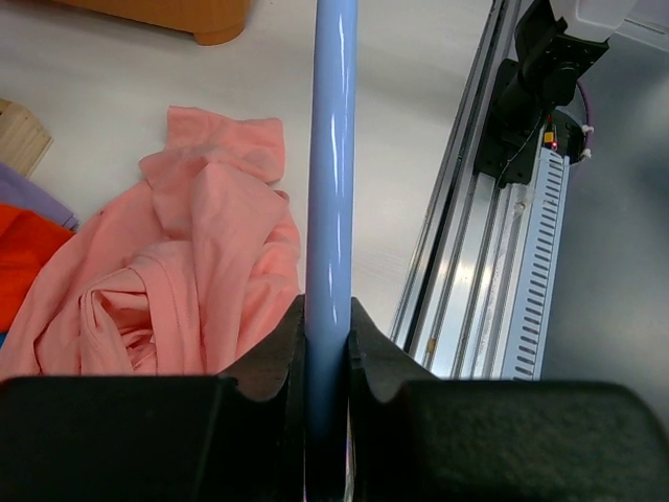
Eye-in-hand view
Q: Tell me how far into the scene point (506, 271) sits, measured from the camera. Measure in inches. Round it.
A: 18 in.
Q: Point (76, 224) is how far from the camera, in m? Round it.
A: 0.41 m.
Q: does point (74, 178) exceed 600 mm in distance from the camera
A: No.
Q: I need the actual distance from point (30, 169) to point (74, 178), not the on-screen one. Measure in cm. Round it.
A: 4 cm.
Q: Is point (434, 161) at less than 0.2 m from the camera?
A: No.
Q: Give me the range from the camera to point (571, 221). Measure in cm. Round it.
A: 49 cm.
